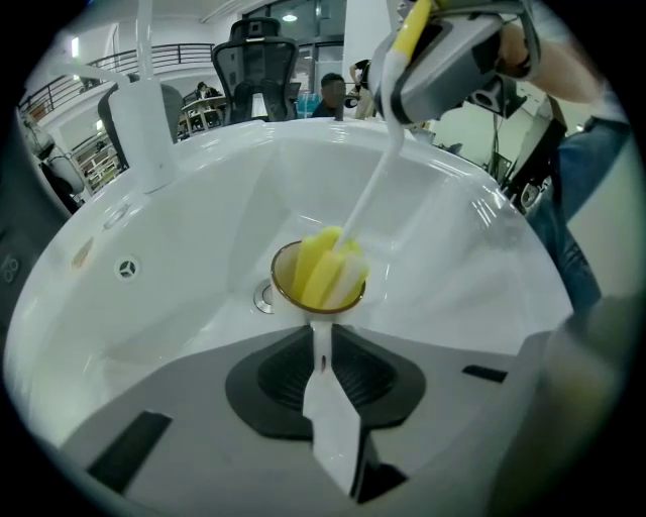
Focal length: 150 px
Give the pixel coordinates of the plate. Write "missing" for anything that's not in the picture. missing
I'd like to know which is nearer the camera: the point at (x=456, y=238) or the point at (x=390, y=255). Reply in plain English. Closer: the point at (x=456, y=238)
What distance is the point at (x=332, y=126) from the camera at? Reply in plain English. Close to 22.0 centimetres.
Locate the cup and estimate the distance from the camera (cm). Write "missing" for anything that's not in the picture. (x=281, y=289), 11.4 centimetres
